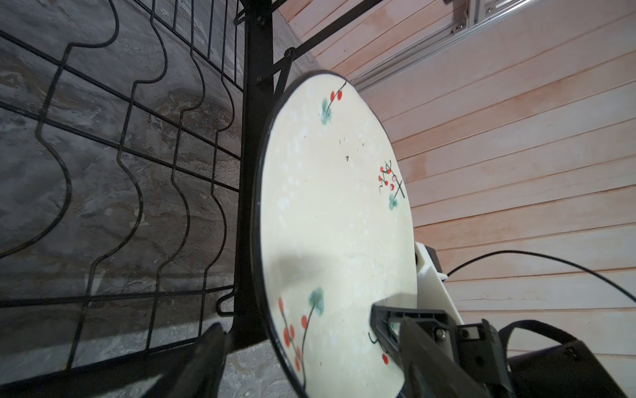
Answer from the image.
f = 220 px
### Am I right that the surface at 341,361 is closer to the camera than the surface at 181,287, or not?
yep

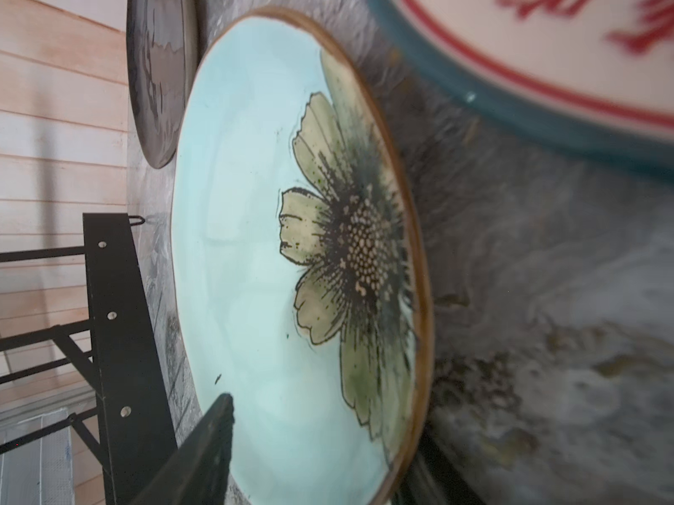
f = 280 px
### Am I right that the surface at 416,454 is closer to the camera than the surface at 47,483, or not?
yep

